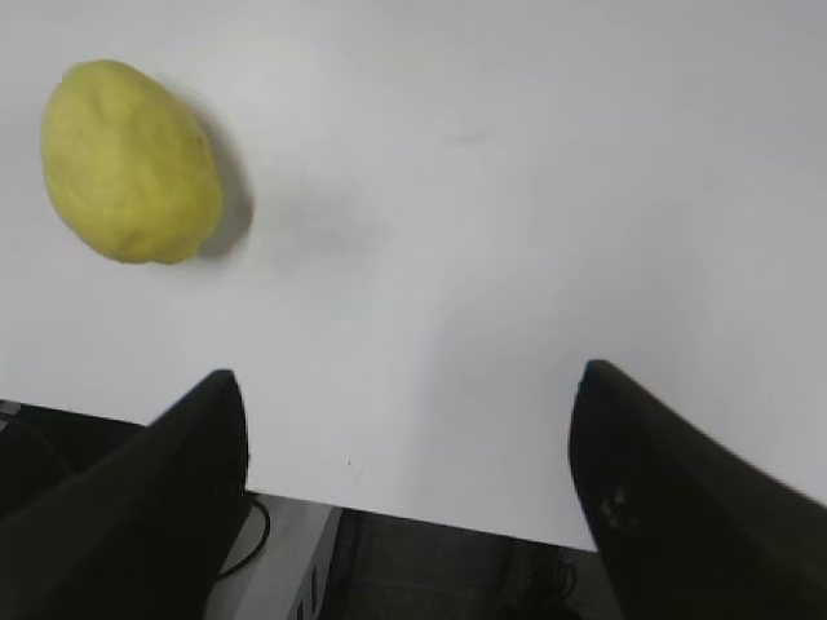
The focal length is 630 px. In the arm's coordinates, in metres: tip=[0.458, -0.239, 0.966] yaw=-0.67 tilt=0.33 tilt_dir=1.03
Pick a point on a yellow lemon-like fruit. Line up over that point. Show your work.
Yellow lemon-like fruit: at (125, 162)
Going straight down, the gripper lands at: (419, 307)
Error right in the picture ≈ -0.097 m
Error up in the picture ≈ 0.057 m
Picture right, in the arm's axes = (cos(yaw), sin(yaw)) = (cos(-0.67), sin(-0.67)) = (0.784, -0.621)
Picture up, in the arm's axes = (-sin(yaw), cos(yaw)) = (0.621, 0.784)
Move = error right · picture right + error up · picture up = -0.097 · (0.784, -0.621) + 0.057 · (0.621, 0.784) = (-0.041, 0.105) m
Target = tip + move = (0.458, -0.239) + (-0.041, 0.105) = (0.417, -0.134) m
Length of the move = √((-0.041)² + 0.105²) = 0.113 m
Lined up already (within 0.02 m)? 0.113 ≥ 0.02, so no
